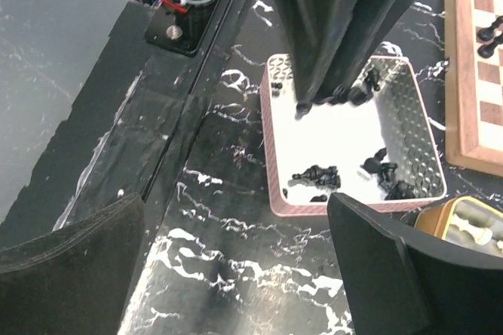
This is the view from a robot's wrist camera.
Q1. Where is the wooden board @ [501, 87] left-right relative to the gripper fingers, and how far? Use m.
A1. Right by 0.333 m.

Q2. What's the remaining forward stroke to the wooden board @ [501, 87]? Use m.
A2. Roughly 0.243 m.

